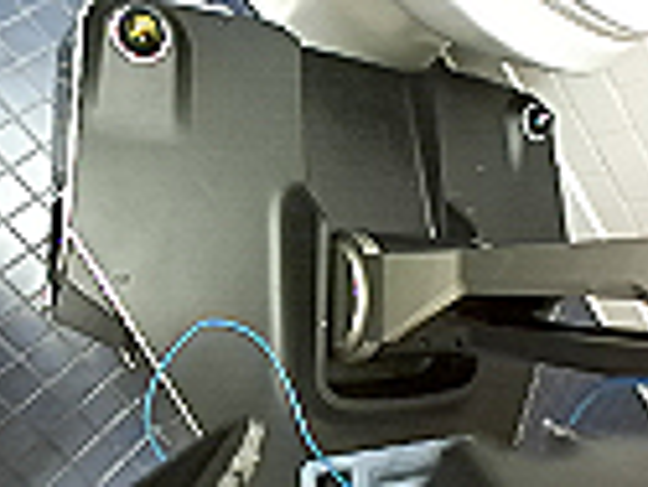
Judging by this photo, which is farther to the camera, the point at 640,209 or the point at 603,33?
the point at 640,209

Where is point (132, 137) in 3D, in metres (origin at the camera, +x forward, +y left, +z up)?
(0.419, 0.176, 0.097)

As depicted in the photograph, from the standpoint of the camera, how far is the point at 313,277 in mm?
438

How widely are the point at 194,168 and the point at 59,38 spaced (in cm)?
39.3

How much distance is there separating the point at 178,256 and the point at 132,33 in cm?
20.7

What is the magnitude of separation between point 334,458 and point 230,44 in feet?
1.428

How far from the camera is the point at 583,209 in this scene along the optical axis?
102.2 cm

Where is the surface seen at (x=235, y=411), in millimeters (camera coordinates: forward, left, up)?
(410, 80, -152)

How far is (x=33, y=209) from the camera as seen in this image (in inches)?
24.37

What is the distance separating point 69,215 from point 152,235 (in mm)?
69

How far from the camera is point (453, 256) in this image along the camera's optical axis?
0.336 meters

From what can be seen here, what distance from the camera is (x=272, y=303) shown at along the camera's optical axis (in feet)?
1.448

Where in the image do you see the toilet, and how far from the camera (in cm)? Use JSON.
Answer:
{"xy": [526, 28], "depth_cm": 48.6}

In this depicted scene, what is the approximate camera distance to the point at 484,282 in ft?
1.027

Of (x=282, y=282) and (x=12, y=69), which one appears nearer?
(x=282, y=282)

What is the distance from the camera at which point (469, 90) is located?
24.99 inches

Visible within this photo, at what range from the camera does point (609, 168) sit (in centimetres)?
91.6

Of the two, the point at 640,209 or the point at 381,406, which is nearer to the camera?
the point at 381,406
